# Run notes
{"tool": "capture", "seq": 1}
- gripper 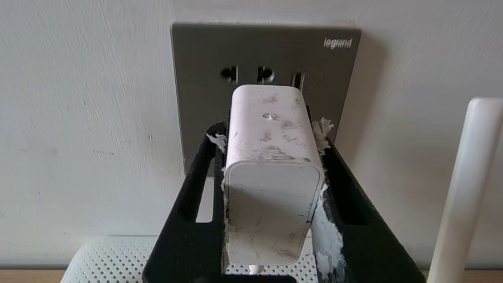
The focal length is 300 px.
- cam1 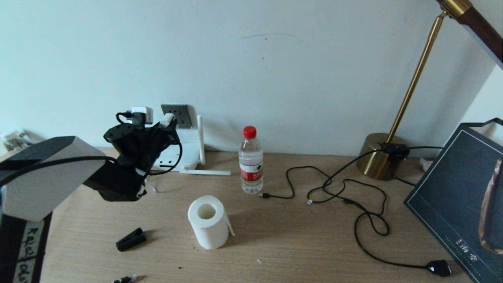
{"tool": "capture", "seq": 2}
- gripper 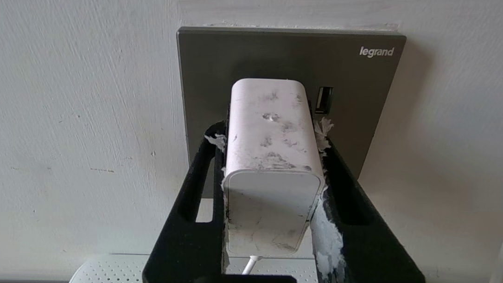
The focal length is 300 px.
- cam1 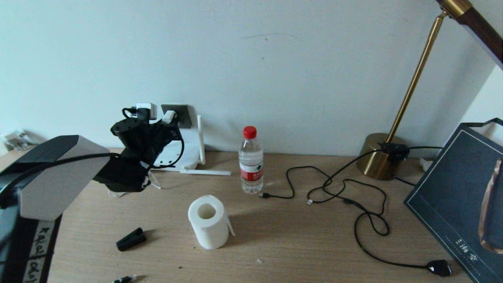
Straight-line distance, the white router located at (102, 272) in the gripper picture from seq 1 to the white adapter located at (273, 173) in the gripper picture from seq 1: 16.4 cm.
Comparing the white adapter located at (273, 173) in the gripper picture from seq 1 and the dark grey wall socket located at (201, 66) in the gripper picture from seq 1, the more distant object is the dark grey wall socket.
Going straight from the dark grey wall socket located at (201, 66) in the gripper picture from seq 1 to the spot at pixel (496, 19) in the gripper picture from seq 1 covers 14.1 cm.
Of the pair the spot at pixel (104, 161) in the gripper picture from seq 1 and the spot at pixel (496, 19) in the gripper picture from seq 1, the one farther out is the spot at pixel (104, 161) in the gripper picture from seq 1.
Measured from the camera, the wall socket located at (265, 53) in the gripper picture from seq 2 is 11.7 cm away.
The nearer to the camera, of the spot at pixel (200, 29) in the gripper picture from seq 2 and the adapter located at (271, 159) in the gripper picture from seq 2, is the adapter located at (271, 159) in the gripper picture from seq 2.
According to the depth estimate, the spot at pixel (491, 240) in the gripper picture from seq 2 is 18.5 cm from the camera.
